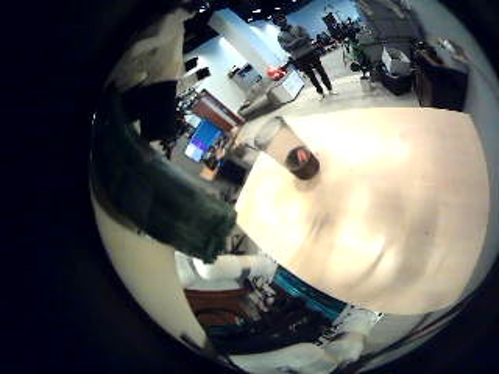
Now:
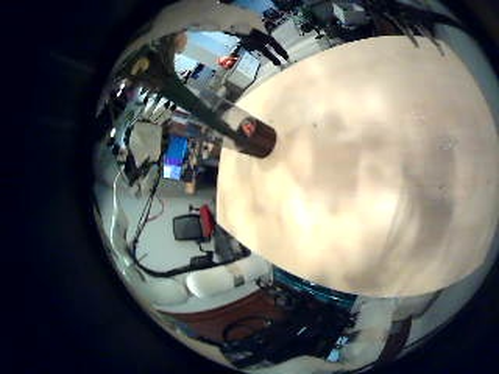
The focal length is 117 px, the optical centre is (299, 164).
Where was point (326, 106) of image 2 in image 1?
[362, 159]
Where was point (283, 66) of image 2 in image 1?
[324, 95]
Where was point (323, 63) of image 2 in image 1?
[367, 121]
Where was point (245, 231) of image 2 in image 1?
[262, 231]
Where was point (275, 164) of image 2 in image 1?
[309, 188]
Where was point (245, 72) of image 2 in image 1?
[289, 89]
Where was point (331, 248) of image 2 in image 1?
[337, 261]
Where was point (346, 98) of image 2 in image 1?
[378, 158]
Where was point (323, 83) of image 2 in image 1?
[364, 139]
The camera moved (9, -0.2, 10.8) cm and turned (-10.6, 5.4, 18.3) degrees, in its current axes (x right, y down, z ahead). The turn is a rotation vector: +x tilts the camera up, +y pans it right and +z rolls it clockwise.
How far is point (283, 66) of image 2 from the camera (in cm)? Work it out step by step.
Same point in image 1: (324, 95)
Lens distortion: too large to triangulate
Depth by eye ≈ 166.9 cm
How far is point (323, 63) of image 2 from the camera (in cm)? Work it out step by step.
Same point in image 1: (367, 121)
Lens distortion: too large to triangulate
Depth by eye ≈ 31.6 cm
